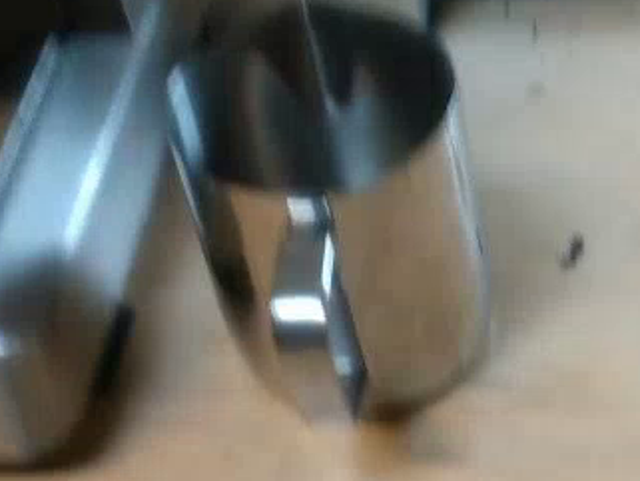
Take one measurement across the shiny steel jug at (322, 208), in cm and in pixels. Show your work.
Actual size ≈ 6.9 cm
Endpoints: (200, 228), (469, 184)
Size in the image = sqrt((469 - 200)^2 + (228 - 184)^2) = 273 px
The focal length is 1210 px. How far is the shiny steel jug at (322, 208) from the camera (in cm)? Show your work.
Depth = focal length * actual size / size in the image = 1210 * 6.9 / 273 = 30.6 cm
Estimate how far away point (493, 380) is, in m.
0.352
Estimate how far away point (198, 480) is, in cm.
33.8
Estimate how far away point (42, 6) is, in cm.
38.4
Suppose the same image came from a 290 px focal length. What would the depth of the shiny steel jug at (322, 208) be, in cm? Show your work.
Depth = focal length * actual size / size in the image = 290 * 6.9 / 273 = 7.3 cm
